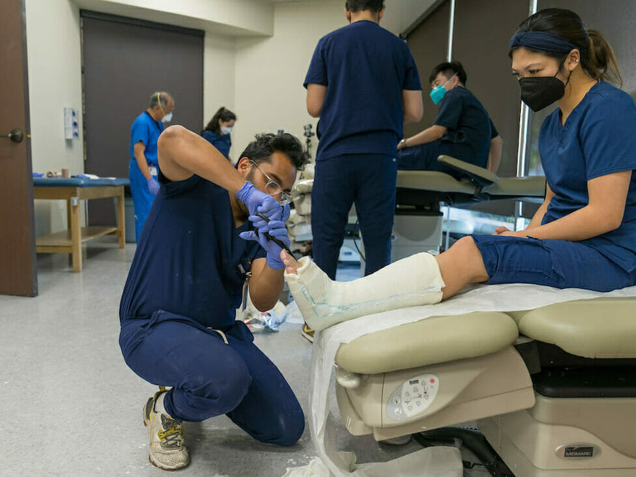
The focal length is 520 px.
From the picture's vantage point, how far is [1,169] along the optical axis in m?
2.93

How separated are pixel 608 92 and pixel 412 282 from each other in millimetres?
655

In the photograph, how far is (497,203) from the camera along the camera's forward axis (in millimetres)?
5098

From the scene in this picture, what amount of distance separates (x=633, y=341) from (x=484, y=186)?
1.69 metres

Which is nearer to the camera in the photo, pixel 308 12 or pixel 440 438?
pixel 440 438

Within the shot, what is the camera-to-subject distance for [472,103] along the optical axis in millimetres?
2696

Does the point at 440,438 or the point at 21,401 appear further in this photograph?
the point at 21,401

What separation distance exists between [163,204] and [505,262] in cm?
85

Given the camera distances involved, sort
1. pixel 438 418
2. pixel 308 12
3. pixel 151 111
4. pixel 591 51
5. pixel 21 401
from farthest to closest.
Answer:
pixel 308 12 → pixel 151 111 → pixel 21 401 → pixel 591 51 → pixel 438 418

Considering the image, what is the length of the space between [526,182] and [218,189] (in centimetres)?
190

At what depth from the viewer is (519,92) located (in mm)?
4450

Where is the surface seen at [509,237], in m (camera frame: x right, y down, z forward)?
(0.44, 0.00, 1.20)

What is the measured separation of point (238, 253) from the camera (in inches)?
55.4

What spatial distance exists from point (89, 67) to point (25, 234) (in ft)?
10.8

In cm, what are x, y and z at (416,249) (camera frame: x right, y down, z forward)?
(52, 6, 274)

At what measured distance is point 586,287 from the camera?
1191 millimetres

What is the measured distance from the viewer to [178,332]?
1.29m

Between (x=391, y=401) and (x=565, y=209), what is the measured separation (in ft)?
2.32

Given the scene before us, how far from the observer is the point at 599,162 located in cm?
118

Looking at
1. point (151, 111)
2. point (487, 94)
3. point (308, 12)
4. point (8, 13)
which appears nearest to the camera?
point (8, 13)

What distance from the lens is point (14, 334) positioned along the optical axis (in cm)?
231

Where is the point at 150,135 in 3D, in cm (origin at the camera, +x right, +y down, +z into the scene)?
(-125, -77, 396)

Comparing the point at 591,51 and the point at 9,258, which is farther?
the point at 9,258
